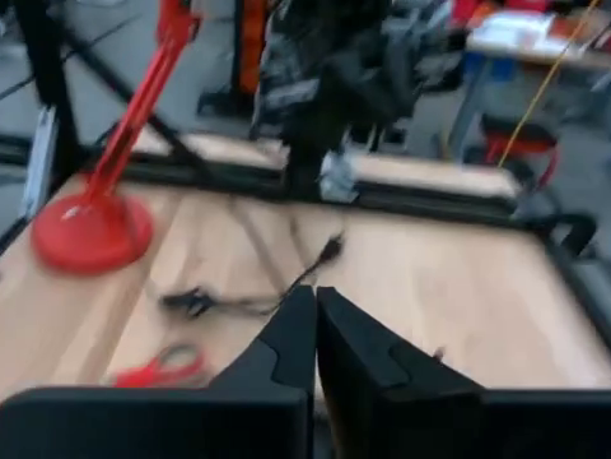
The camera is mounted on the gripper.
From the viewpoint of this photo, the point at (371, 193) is 25.5 in away.
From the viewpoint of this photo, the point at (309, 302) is 3.7 in away.
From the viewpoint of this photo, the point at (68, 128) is 22.2 in away.
